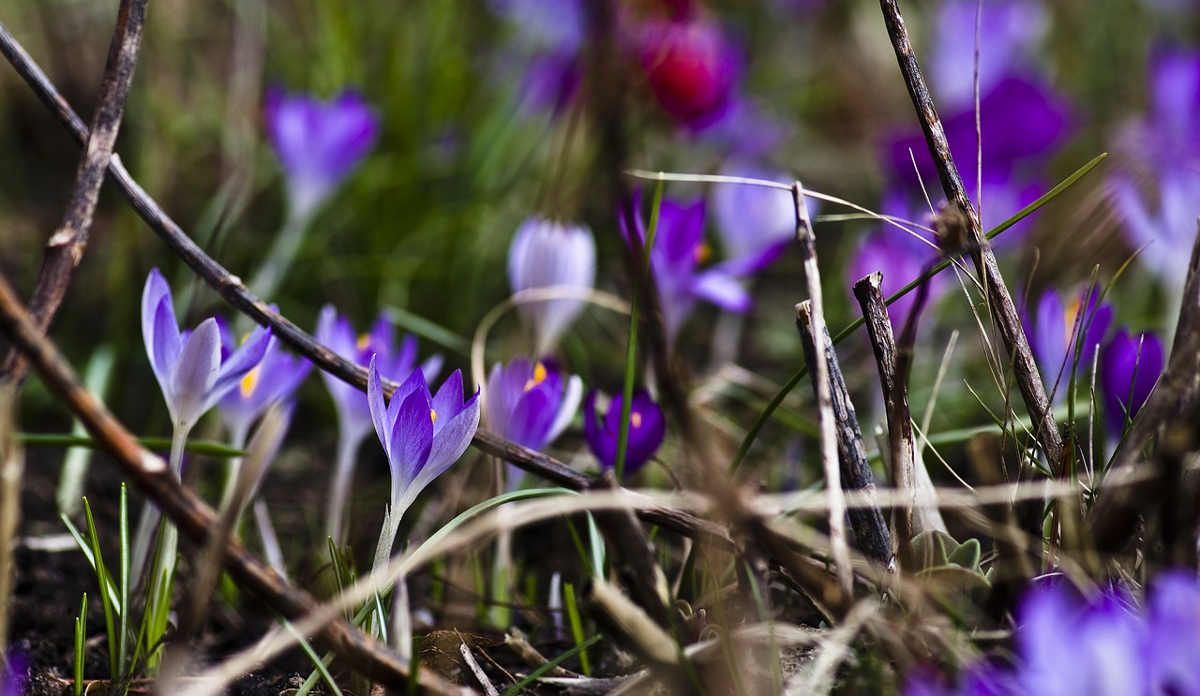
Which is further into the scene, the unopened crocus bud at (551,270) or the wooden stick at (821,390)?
unopened crocus bud
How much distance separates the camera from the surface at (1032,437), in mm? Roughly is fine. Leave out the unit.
445
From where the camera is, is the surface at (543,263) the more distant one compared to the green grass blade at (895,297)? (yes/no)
Yes.
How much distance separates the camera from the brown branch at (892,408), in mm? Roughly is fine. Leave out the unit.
427
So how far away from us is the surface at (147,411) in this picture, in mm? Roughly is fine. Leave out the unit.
714
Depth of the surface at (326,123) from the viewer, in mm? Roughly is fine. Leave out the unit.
702
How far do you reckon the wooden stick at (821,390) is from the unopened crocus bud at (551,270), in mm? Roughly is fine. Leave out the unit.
220
